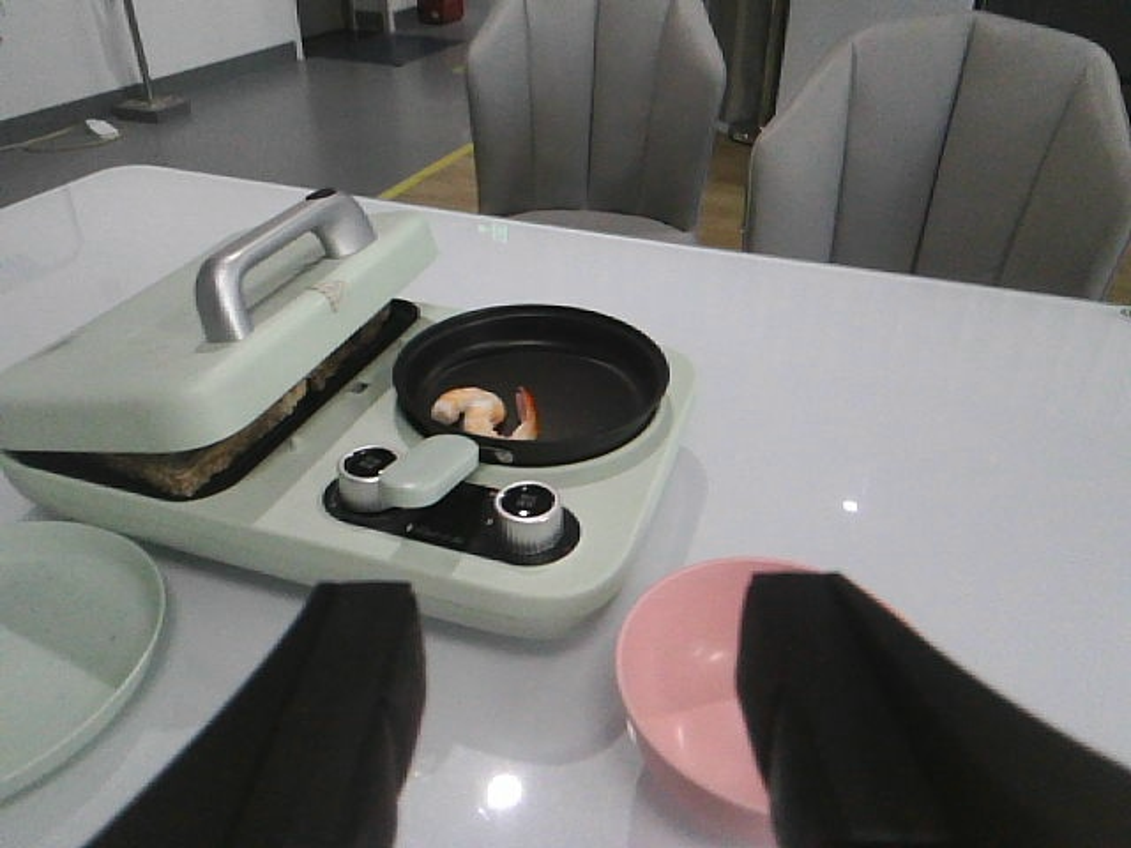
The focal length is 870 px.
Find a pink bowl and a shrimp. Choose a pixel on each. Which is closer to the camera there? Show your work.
Pink bowl: pixel (677, 645), depth ≈ 39.2 cm
Shrimp: pixel (481, 407), depth ≈ 48.2 cm
Compare the depths: 39.2 < 48.2
Answer: pink bowl
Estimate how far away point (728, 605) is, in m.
0.402
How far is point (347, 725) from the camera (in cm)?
8.0
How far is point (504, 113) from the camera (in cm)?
167.7
